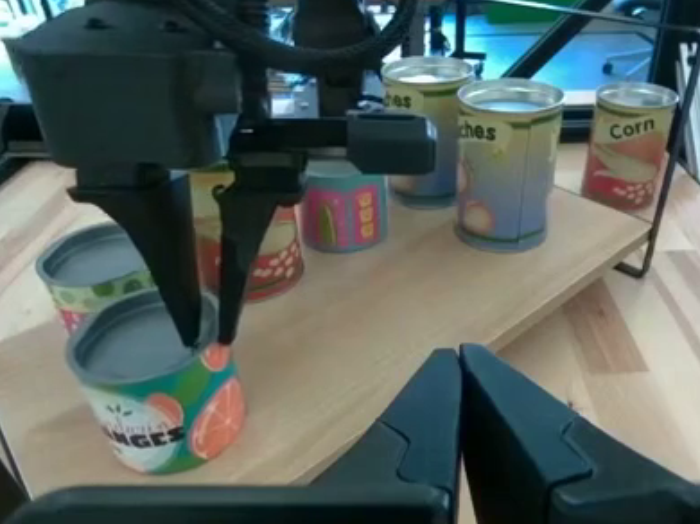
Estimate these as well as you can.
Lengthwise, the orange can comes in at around 0.084 m.
